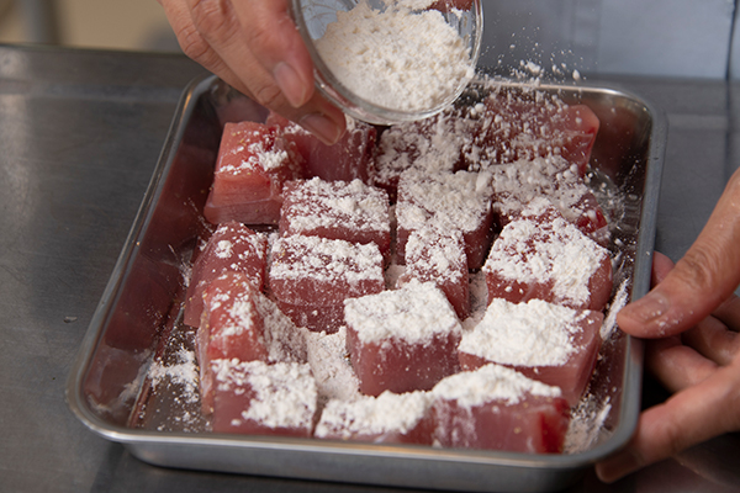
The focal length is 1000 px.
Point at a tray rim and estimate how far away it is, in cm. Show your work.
Pixel: (366, 449)
Edges: (80, 350), (648, 286)
Size in pixels = √((648 − 80)² + (350 − 286)²) = 572 px
True size ≈ 20.0 cm
Depth = focal length × true size / size in pixels = 1000 × 20.0 / 572 = 35.0 cm
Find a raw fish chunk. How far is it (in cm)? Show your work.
Pixel: (537, 343)
Edges: (464, 333), (597, 353)
Size in pixels = √((597 − 464)² + (353 − 333)²) = 134 px
True size ≈ 4.9 cm
Depth = focal length × true size / size in pixels = 1000 × 4.9 / 134 = 36.6 cm
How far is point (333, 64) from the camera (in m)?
0.36
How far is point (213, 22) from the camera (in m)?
0.36
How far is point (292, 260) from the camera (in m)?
0.40
